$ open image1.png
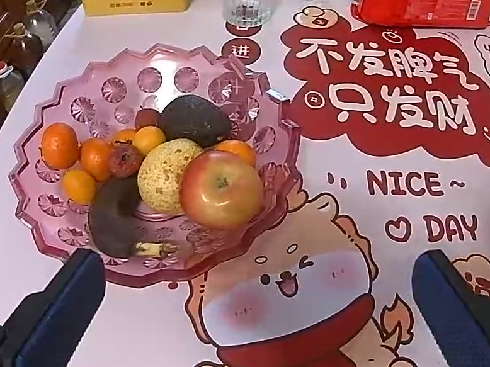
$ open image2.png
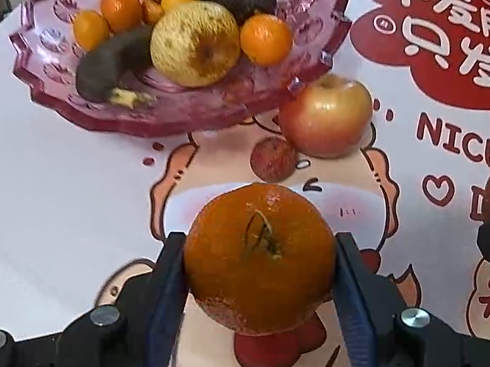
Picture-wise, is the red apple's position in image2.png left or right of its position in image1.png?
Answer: right
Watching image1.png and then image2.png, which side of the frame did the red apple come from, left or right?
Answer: left
